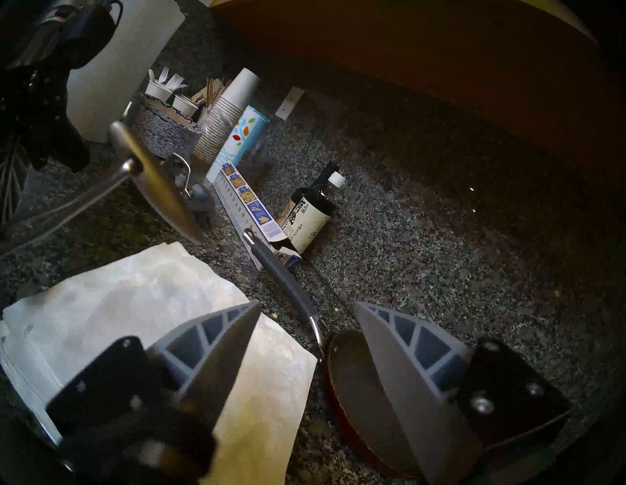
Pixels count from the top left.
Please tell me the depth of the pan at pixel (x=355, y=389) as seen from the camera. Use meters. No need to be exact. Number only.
0.28

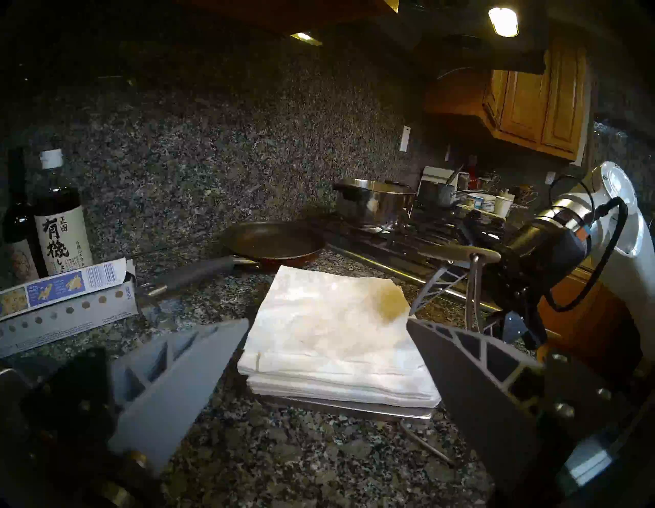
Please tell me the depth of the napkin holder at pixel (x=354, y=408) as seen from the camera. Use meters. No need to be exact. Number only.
0.21

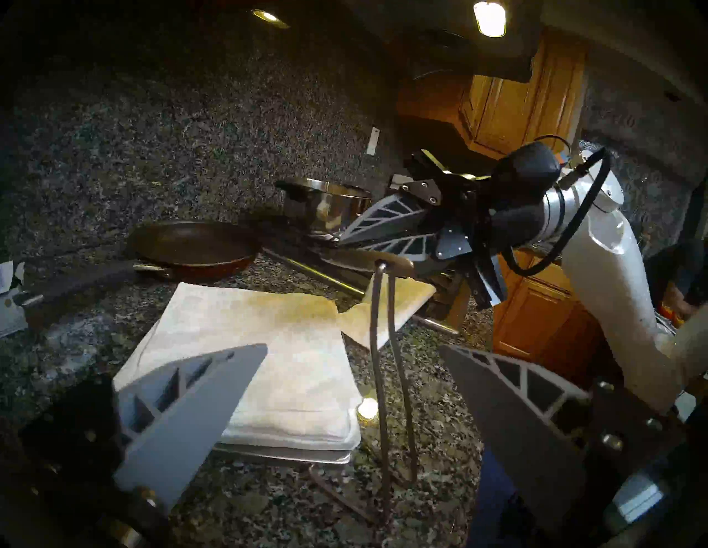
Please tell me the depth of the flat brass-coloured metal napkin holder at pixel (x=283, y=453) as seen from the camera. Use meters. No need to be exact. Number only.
0.18

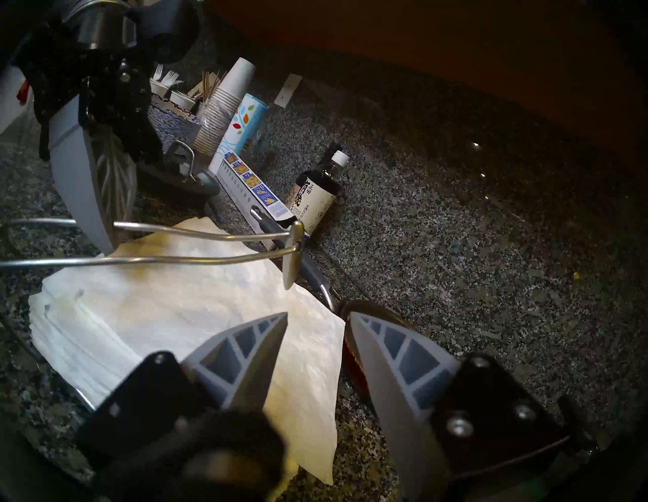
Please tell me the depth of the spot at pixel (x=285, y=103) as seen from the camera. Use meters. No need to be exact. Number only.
0.74

